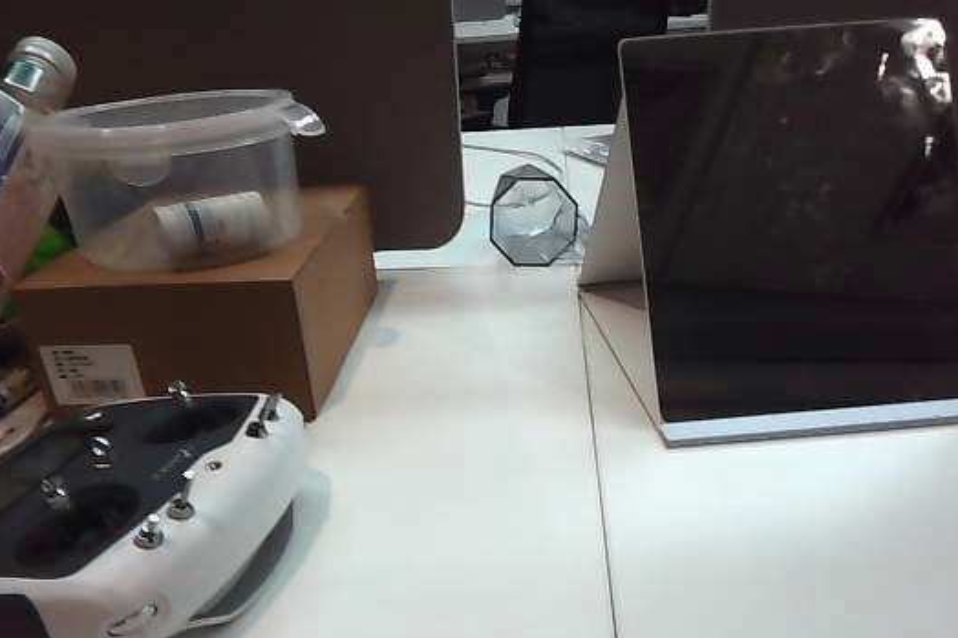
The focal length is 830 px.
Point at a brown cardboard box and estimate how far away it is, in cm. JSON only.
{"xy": [262, 324], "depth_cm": 49.1}
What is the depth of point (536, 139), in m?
1.281
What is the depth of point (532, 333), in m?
0.623
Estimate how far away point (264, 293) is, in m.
0.481
